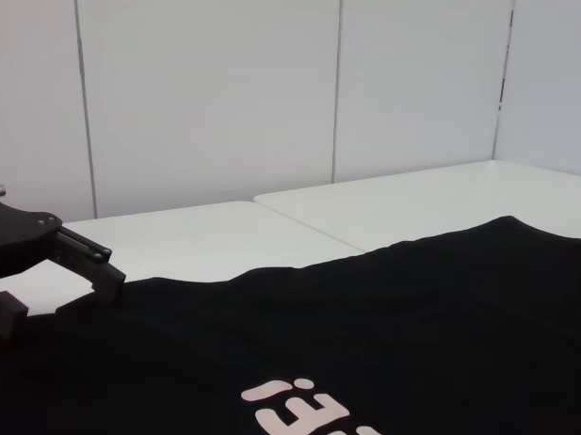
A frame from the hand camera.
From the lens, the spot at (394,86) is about 1013 mm away.
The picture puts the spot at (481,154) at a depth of 1173 mm.
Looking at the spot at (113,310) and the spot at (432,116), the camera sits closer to the spot at (113,310).
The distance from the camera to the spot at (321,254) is 653 mm.
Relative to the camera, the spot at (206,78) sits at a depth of 850 mm.
